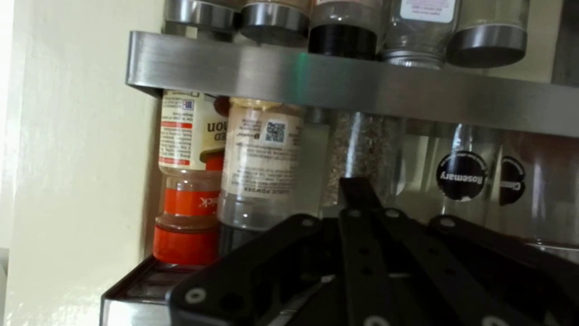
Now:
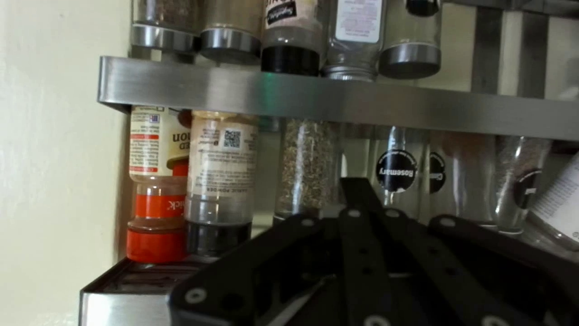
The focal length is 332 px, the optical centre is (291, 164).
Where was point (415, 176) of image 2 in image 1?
[484, 184]
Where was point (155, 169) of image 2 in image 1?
[187, 162]
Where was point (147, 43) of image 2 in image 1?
[183, 19]
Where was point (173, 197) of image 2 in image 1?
[205, 193]
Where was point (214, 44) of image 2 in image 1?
[257, 21]
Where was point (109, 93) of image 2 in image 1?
[138, 74]
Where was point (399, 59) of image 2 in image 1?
[474, 43]
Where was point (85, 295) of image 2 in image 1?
[106, 302]
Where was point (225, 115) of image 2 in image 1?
[267, 104]
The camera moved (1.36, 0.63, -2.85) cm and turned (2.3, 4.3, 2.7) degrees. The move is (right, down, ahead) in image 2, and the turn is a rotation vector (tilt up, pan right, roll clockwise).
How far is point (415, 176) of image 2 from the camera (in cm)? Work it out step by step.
In image 1: (484, 184)
Lens distortion: small
Corrected for the turn = (484, 184) rotated by (-2.3, -4.3, -2.7) degrees = (453, 188)
Disparity in x = 453 - 415 = 38 px
Pixels from centre = 453 - 291 = 162 px
Depth = (focal length * move right - pixels from centre * move ahead) / disparity = (332 * 1.36 - 162 * (-2.85)) / 38 = (451.52 - (-461.7)) / 38 = 913.22 / 38 = 24.0 cm
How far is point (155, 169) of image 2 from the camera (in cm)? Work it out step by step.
In image 1: (187, 162)
Lens distortion: small
Corrected for the turn = (187, 162) rotated by (-2.3, -4.3, -2.7) degrees = (159, 181)
Disparity in y = 181 - 169 = 12 px
Pixels from centre = 181 - 164 = 17 px
Depth = (focal length * move down - pixels from centre * move ahead) / disparity = (332 * 0.63 - 17 * (-2.85)) / 12 = (209.16 - (-48.45)) / 12 = 257.61 / 12 = 21.5 cm
